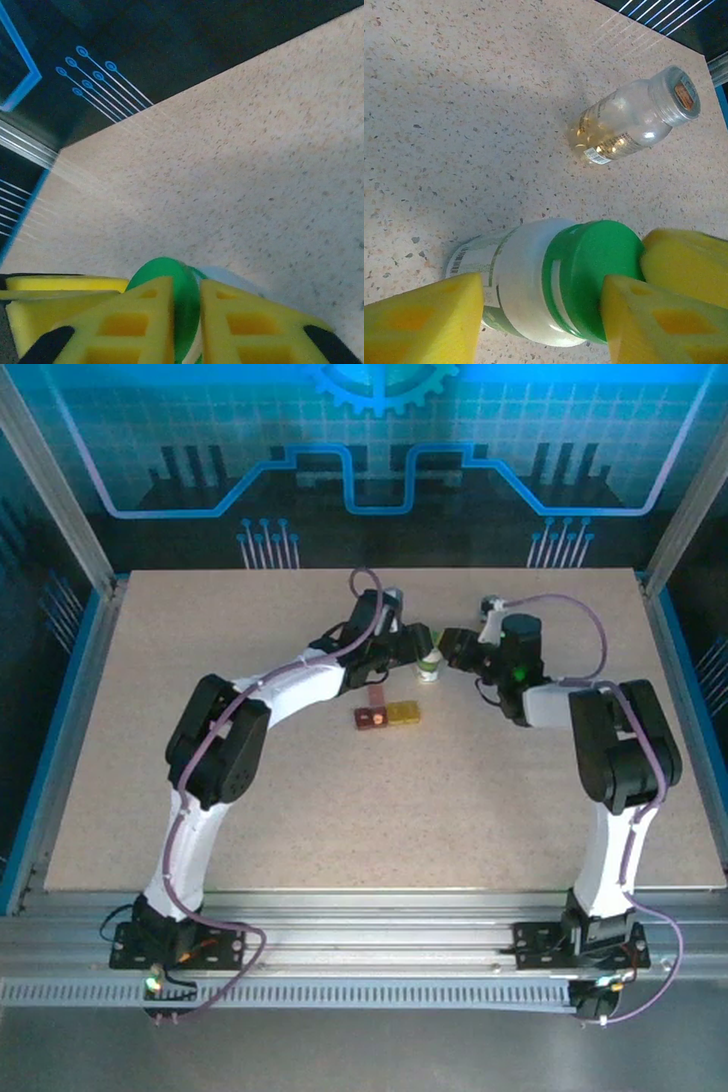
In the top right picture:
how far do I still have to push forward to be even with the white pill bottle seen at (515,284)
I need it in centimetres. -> 1.8 cm more.
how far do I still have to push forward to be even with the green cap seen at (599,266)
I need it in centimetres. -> 0.9 cm more.
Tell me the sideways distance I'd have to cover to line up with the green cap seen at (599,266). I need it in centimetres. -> 2.0 cm right, more or less.
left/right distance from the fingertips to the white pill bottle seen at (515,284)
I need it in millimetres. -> My estimate is 10 mm left.
